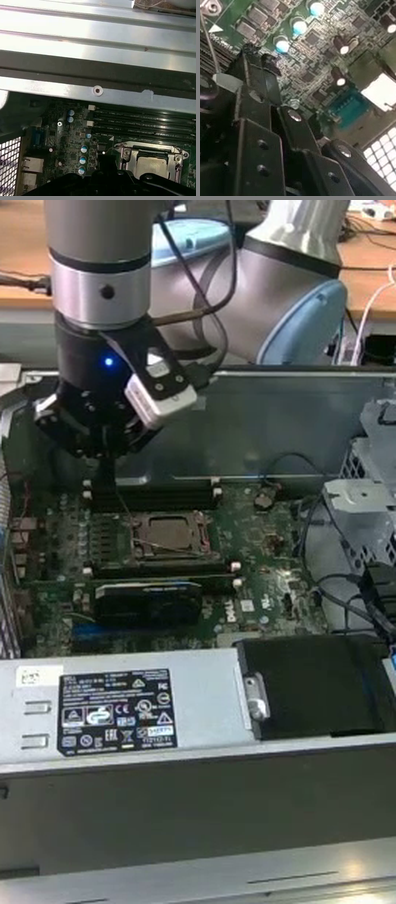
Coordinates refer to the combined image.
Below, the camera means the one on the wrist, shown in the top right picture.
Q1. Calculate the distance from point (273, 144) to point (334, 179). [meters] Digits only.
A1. 0.018

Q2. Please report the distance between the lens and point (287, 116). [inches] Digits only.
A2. 4.9

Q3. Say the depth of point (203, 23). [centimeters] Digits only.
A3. 19.8

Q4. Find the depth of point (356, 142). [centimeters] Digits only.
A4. 23.1

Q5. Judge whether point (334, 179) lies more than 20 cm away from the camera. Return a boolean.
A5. false

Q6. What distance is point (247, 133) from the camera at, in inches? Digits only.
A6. 3.6

